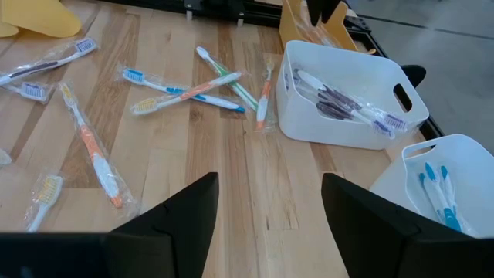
If the blue-and-white toothbrush at (134, 76) gets towed away from the middle of the image, which side goes last, right or left?
right
If this photo were rotated 180 degrees, would the blue-and-white toothbrush at (134, 76) end up right of centre?
yes
